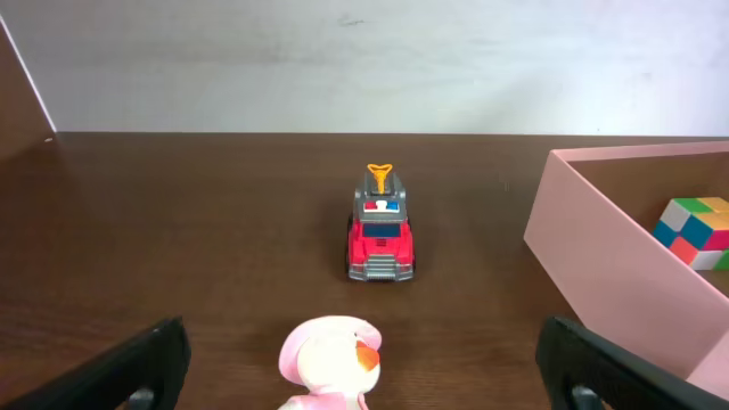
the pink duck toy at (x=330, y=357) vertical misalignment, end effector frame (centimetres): down by 11.3
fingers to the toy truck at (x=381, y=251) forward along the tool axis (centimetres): 20.3
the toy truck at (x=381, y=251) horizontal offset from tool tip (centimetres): right by 1.3
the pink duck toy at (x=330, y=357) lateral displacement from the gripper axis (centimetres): left by 2.1
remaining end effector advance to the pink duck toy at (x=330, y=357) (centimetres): 9.4
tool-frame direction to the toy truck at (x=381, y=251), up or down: down
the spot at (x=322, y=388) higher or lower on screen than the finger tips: lower
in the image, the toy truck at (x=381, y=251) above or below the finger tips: above
